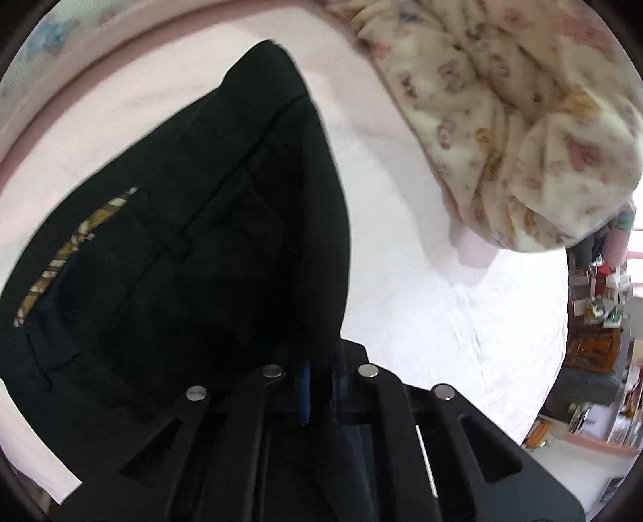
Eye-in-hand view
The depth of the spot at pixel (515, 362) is 0.402 m.
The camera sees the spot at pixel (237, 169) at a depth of 0.140 m.
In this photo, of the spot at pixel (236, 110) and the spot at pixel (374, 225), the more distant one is the spot at pixel (374, 225).
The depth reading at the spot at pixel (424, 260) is 0.241 m.
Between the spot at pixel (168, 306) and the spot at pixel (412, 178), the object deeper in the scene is the spot at pixel (412, 178).
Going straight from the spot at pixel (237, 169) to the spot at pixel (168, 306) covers 0.097 m.
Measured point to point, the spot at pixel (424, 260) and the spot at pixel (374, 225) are 0.075 m apart.
